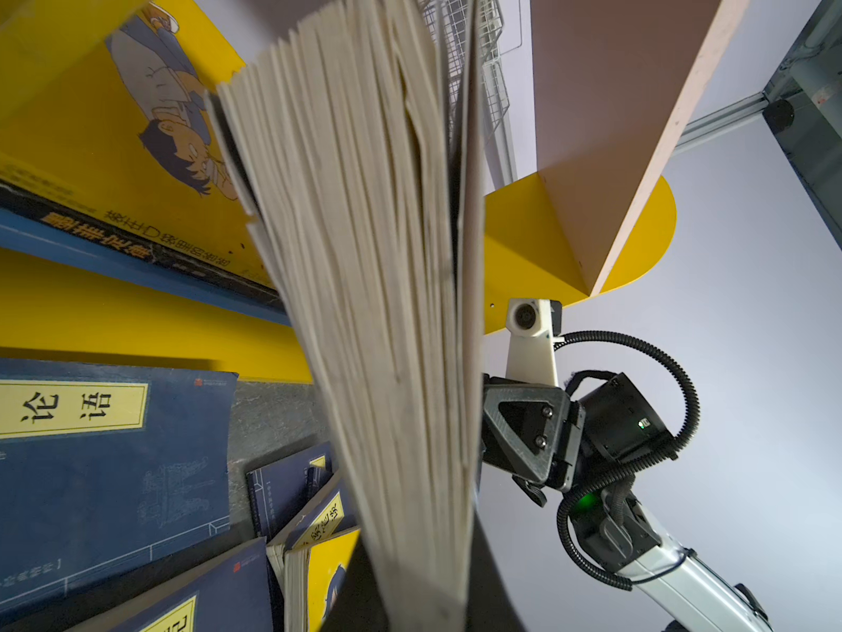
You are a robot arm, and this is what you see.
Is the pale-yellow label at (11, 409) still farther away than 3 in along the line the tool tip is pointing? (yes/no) yes
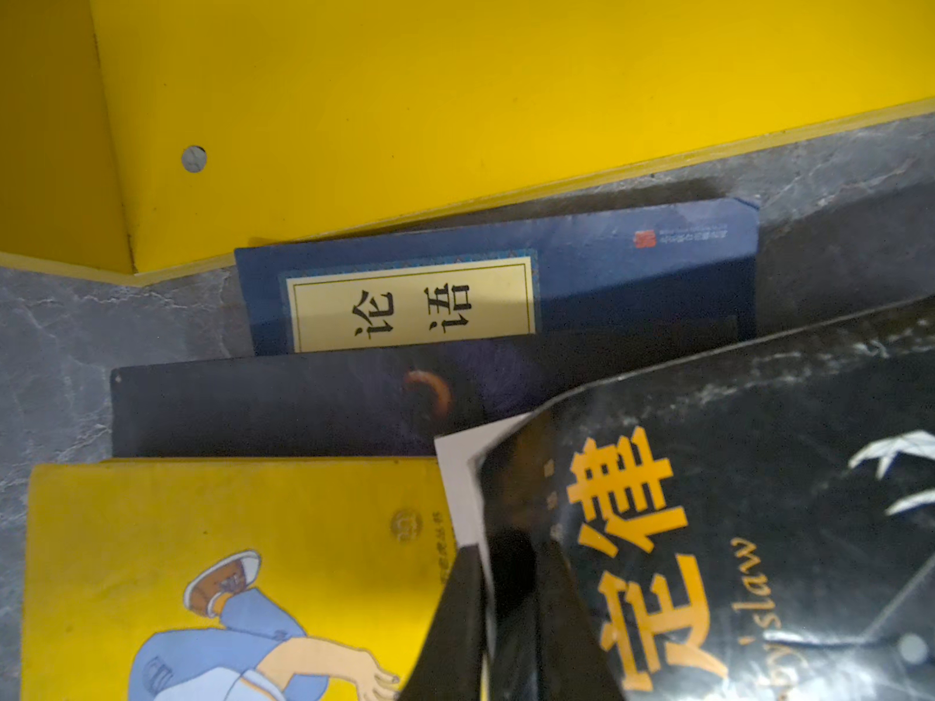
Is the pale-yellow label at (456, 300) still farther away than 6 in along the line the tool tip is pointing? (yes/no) no
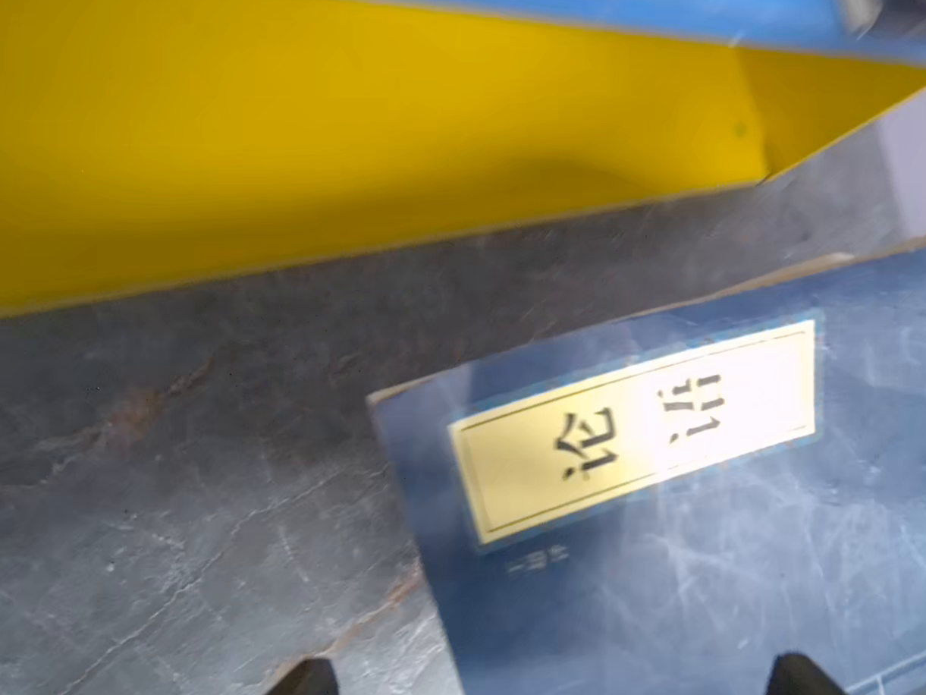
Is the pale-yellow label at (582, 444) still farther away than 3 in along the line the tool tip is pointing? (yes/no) no
